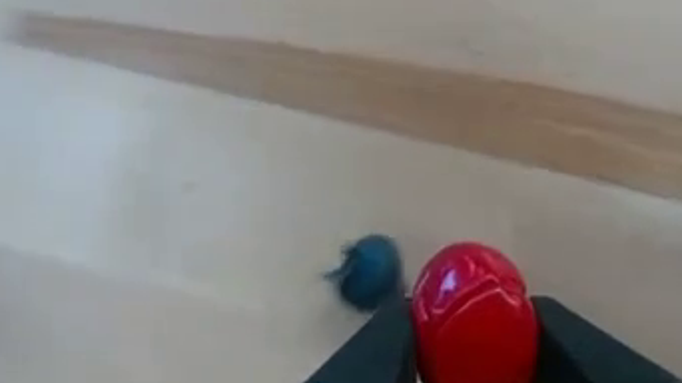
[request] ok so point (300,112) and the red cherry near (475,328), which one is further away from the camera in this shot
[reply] Point (300,112).
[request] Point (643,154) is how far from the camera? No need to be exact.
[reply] 12 centimeters.
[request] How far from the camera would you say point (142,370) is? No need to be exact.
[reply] 15 centimeters.
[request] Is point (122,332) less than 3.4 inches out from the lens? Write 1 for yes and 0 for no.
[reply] 0
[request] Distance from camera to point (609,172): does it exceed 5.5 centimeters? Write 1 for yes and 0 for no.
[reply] 1
